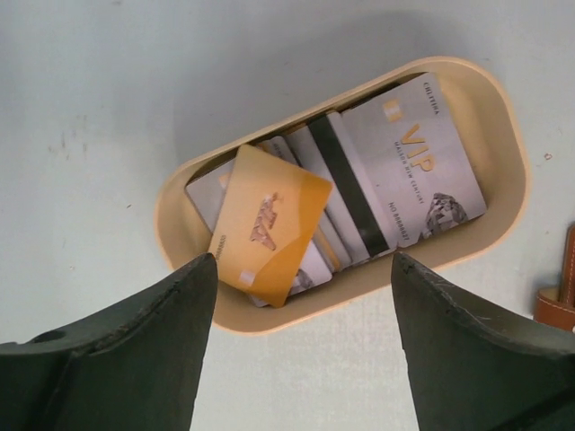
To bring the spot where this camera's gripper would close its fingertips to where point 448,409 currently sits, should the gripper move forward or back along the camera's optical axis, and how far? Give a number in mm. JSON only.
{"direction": "back", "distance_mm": 60}

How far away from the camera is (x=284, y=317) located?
0.219 metres

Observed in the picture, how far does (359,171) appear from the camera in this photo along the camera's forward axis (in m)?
0.218

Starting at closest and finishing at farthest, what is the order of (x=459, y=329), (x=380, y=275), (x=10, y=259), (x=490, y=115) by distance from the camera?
(x=459, y=329) → (x=490, y=115) → (x=380, y=275) → (x=10, y=259)

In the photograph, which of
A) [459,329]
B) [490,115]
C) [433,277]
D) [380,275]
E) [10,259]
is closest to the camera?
[459,329]

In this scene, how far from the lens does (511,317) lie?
83 mm

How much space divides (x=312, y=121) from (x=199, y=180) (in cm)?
7.2

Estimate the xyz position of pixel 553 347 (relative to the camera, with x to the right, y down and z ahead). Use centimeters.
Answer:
(4.2, 2.1, 5.8)

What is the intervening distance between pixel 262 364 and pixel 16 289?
0.581 feet

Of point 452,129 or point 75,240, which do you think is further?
point 75,240

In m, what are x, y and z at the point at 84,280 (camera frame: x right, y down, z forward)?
(-0.137, 0.044, 0.267)

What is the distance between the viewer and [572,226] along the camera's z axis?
0.738 feet

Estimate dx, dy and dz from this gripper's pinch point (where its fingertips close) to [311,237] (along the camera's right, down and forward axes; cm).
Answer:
(0.7, -0.6, 6.2)

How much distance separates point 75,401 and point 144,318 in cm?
2.7

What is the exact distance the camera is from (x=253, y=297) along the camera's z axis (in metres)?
0.238

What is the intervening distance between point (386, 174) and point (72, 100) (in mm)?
193

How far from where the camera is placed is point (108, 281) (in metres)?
0.265

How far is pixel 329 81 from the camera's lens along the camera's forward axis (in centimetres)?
22.2

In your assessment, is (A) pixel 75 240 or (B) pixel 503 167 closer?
(B) pixel 503 167

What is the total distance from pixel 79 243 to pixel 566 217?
31.0 centimetres

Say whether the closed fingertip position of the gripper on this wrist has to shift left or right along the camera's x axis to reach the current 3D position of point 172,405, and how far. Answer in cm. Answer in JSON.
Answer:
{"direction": "left", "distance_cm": 3.6}

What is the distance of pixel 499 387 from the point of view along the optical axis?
64mm

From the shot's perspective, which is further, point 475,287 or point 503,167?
point 475,287

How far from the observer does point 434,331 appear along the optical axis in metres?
0.099

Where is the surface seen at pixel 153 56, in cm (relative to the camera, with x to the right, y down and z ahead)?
(-7.8, -9.3, 22.8)

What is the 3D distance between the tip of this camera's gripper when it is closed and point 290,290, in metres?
0.083

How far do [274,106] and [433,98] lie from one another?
9.0 centimetres
